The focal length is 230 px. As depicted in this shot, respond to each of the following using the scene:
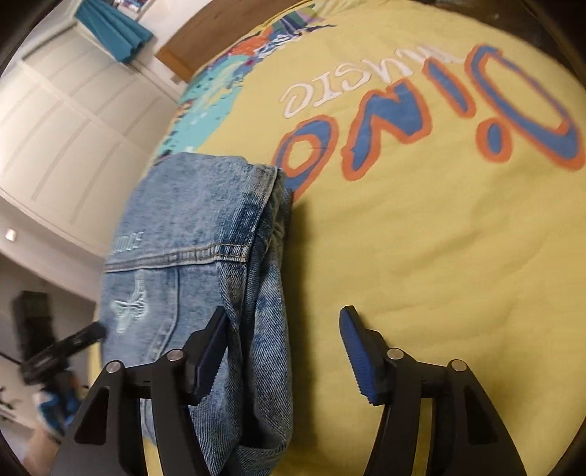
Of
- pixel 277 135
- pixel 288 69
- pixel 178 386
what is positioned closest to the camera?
pixel 178 386

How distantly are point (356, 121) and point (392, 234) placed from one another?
137mm

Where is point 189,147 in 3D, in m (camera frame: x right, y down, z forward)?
(-0.259, -0.261, 0.506)

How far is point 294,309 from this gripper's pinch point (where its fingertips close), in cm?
2.5

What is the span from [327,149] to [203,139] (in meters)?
0.39

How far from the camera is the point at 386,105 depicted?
188 mm

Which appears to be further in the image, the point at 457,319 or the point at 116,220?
the point at 116,220

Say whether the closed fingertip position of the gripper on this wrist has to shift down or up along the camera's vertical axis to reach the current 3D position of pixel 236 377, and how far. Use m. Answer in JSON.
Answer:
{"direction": "down", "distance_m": 0.031}

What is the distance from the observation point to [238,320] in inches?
4.45

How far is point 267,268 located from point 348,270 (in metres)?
0.05

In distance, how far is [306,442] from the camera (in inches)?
4.10

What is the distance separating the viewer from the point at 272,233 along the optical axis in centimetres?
14.0

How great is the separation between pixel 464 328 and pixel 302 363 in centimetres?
10.1

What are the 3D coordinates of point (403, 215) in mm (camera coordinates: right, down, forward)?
(75, -21, 134)

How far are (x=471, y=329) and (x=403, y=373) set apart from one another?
62 millimetres

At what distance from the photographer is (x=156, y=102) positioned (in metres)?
1.38

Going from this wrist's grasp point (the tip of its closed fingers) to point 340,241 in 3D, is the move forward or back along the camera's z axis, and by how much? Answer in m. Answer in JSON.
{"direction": "forward", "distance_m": 0.024}

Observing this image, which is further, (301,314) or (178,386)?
(301,314)

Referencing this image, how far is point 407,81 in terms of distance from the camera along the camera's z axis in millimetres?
186

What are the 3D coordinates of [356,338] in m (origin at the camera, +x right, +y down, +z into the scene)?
(0.030, 0.041, 0.093)

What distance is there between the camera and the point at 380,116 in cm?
18.5

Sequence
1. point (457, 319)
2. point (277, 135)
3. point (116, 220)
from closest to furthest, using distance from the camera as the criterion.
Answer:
point (457, 319) → point (277, 135) → point (116, 220)

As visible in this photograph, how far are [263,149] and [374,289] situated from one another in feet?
0.73

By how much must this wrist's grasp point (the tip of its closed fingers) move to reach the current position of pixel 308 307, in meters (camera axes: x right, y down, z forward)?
(0.012, 0.003, 0.018)

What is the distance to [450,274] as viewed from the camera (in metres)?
0.11

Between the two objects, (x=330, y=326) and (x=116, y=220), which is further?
(x=116, y=220)

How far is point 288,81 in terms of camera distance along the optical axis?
0.35 meters
